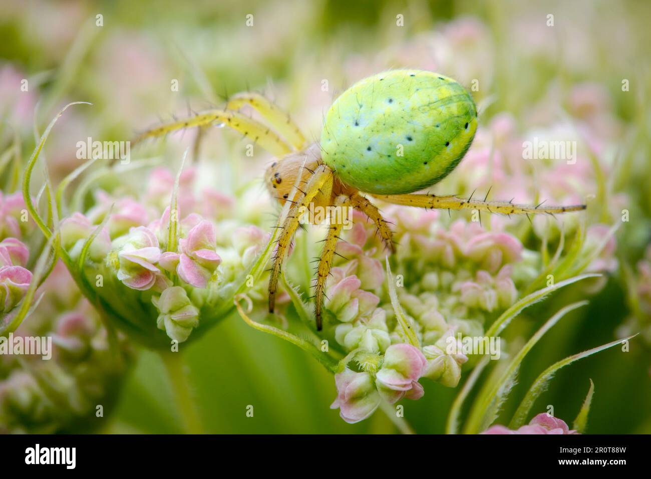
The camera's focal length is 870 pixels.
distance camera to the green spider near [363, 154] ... 3cm
